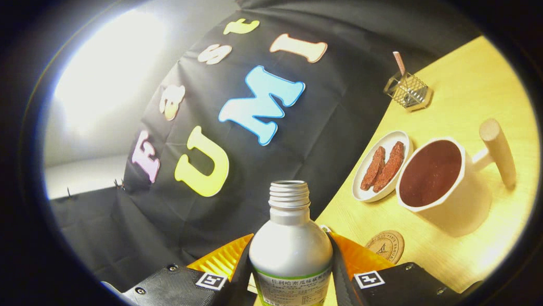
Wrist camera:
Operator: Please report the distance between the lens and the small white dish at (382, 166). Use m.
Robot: 0.35 metres.
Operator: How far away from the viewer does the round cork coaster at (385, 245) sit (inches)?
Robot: I'd estimate 7 inches.
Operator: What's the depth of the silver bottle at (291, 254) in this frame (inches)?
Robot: The silver bottle at (291, 254) sits about 3 inches away.
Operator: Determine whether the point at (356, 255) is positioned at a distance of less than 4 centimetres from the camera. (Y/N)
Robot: N
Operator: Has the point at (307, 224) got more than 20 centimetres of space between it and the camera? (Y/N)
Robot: N
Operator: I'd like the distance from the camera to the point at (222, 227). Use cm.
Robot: Estimated at 70 centimetres.
